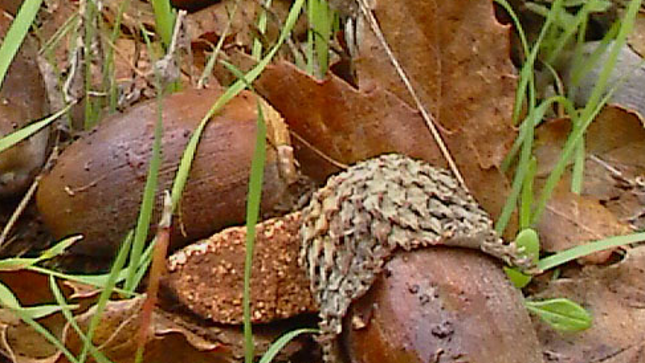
Q1. what depth is the dry brown leaf at (427, 58) at
Report lengths in mm. Return JSON.
A1. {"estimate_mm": 251}

